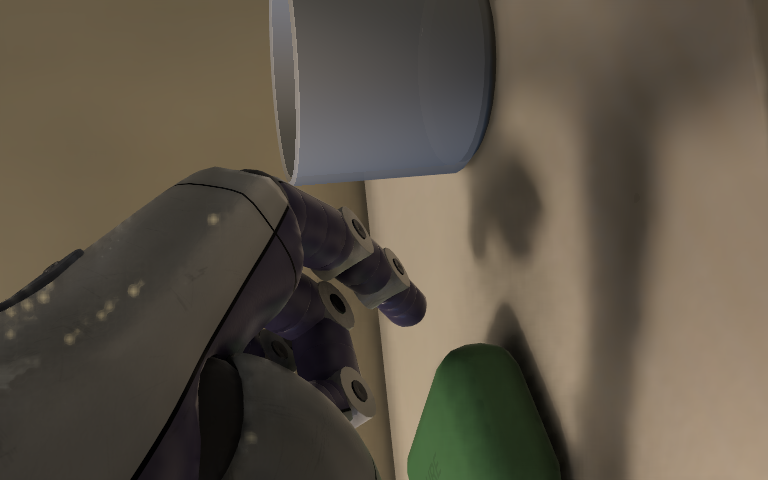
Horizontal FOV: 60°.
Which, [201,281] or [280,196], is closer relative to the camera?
[201,281]

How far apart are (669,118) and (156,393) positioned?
0.346ft

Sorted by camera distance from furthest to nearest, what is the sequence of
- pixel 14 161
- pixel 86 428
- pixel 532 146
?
pixel 14 161 → pixel 532 146 → pixel 86 428

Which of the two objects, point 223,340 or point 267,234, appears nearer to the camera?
point 223,340

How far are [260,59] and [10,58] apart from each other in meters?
0.138

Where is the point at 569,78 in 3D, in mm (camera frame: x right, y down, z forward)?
(46, -40, 165)

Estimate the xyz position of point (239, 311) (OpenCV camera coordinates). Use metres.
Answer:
(-0.024, 0.012, 0.109)

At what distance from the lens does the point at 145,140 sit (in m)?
0.384

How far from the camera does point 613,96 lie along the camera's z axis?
0.147 meters

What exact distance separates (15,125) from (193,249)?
1.051 feet

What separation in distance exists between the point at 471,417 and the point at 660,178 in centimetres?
8.8

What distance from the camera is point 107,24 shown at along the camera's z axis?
1.268ft

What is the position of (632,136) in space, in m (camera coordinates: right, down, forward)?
(0.053, -0.022, 0.142)

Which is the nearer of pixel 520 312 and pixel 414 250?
pixel 520 312

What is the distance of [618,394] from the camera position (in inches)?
6.11

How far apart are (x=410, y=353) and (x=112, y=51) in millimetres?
243

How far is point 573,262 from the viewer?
0.170m

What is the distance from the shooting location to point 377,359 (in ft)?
1.311

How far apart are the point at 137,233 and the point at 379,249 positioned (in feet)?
0.313

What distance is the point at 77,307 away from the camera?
0.089 m

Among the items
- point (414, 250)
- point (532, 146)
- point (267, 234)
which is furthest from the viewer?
point (414, 250)

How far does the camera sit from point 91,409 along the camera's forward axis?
77 millimetres

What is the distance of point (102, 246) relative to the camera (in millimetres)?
108
